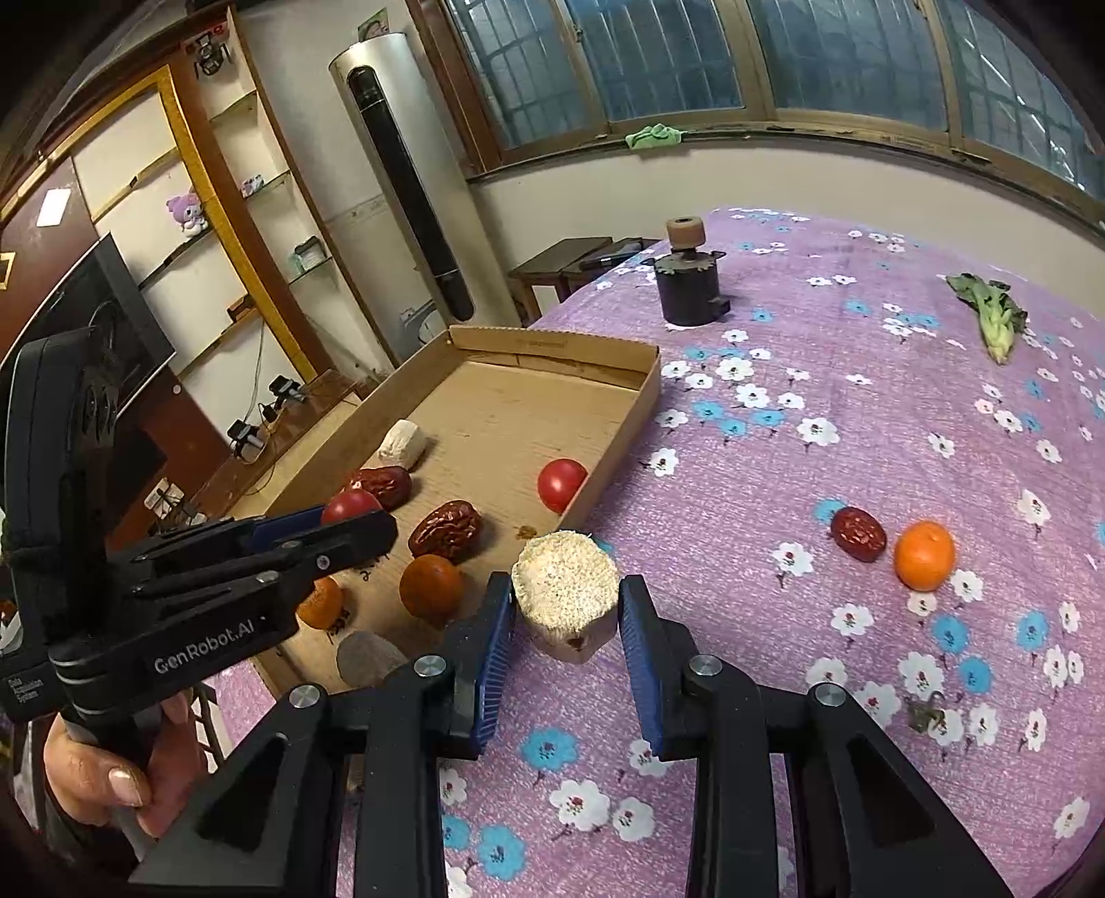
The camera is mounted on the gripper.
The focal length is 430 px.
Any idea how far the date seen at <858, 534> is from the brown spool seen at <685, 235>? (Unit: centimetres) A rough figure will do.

about 27 cm

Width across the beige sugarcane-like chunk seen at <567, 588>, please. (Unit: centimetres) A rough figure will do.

about 3 cm

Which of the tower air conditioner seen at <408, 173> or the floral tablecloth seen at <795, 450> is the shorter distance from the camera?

the floral tablecloth

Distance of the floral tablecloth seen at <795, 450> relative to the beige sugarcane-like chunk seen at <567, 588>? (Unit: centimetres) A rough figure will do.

about 18 cm

